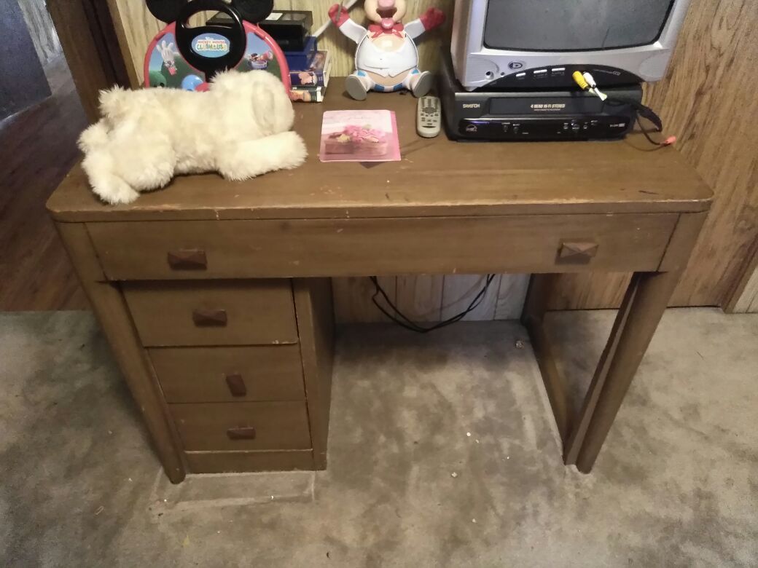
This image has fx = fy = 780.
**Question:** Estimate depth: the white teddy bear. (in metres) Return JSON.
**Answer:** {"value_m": 1.24}

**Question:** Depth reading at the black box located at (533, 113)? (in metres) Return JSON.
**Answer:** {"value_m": 1.33}

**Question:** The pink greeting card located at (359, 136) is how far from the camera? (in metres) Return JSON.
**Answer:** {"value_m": 1.36}

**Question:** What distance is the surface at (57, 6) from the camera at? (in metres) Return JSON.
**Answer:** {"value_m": 1.64}

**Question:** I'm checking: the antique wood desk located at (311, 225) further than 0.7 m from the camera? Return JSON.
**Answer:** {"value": true}

